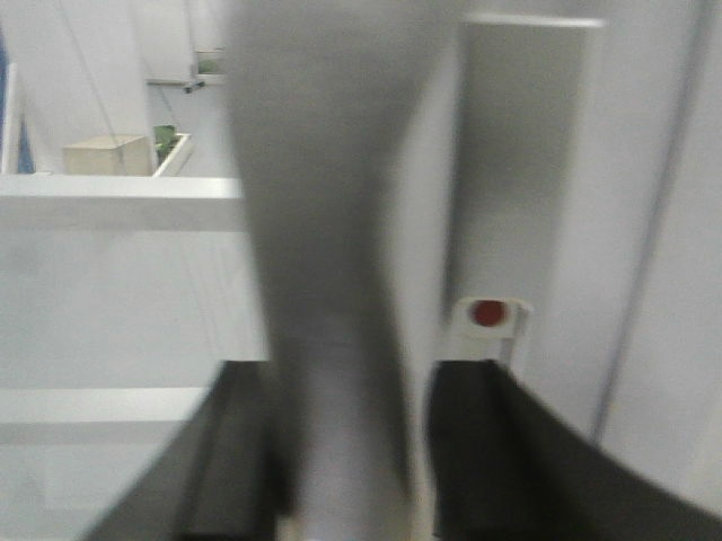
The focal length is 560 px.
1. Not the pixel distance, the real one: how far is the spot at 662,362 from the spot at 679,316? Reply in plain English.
~20 millimetres
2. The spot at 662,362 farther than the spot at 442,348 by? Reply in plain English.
50 millimetres, approximately.
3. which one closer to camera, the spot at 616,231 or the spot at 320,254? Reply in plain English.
The spot at 320,254 is closer to the camera.
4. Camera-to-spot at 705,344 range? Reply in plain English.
Close to 186 millimetres.
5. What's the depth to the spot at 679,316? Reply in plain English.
Somewhere near 200 millimetres.
